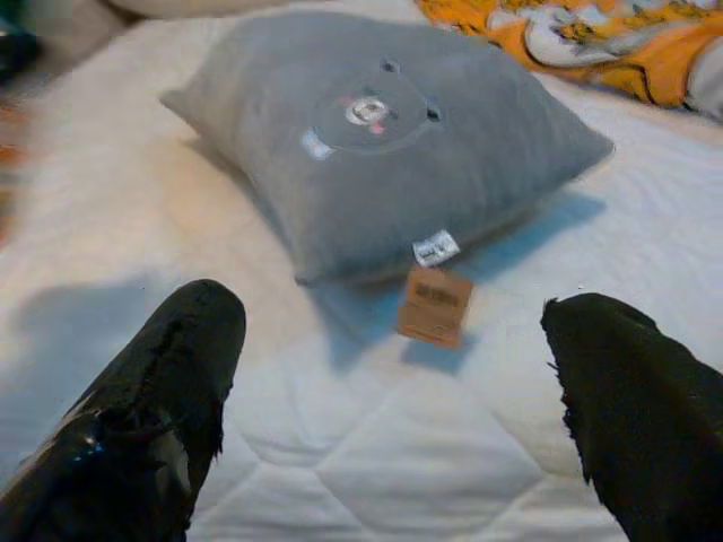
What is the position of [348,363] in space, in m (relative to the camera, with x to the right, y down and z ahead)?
(-0.009, 0.067, 0.317)

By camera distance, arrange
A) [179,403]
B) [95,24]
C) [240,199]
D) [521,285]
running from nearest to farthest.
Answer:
1. [179,403]
2. [521,285]
3. [240,199]
4. [95,24]

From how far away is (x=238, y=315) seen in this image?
0.097 metres

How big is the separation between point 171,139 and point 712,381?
1.914ft

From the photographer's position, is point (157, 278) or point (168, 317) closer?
point (168, 317)

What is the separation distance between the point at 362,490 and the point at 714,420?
256 mm

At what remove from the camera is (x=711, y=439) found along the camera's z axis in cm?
5.9

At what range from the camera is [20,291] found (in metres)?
0.399

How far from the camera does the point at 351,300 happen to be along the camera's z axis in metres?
0.349

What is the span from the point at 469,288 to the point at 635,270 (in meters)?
0.155

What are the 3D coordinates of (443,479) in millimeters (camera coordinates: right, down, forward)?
(51, 132, 282)

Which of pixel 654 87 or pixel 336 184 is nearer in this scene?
pixel 336 184

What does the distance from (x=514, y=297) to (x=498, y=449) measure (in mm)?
111

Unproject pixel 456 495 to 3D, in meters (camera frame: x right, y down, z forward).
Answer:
(0.059, 0.143, 0.284)

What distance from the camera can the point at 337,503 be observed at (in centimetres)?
28.3

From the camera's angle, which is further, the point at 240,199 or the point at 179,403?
the point at 240,199

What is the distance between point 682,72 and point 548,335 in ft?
1.743

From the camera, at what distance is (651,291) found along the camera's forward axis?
33.4 centimetres

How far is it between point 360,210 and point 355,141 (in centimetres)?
4.4

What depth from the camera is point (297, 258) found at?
11.41 inches

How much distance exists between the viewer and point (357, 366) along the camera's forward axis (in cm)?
31.5

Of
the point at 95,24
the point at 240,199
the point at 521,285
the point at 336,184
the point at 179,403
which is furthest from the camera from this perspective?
the point at 95,24

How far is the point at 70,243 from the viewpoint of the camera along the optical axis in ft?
1.424
